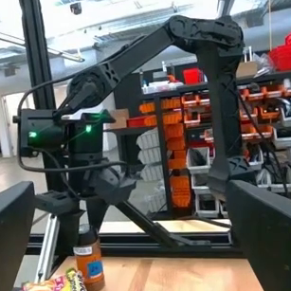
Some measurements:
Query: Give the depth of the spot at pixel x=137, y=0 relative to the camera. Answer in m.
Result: It's 4.359 m away.
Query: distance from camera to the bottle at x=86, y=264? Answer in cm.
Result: It's about 51.1 cm away.
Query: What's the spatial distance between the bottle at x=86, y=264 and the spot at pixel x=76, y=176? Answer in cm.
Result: My estimate is 15.5 cm.
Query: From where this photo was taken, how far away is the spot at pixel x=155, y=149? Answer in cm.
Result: I'd estimate 274.2 cm.
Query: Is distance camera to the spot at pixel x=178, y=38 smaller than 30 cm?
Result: no
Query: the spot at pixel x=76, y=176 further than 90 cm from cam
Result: no
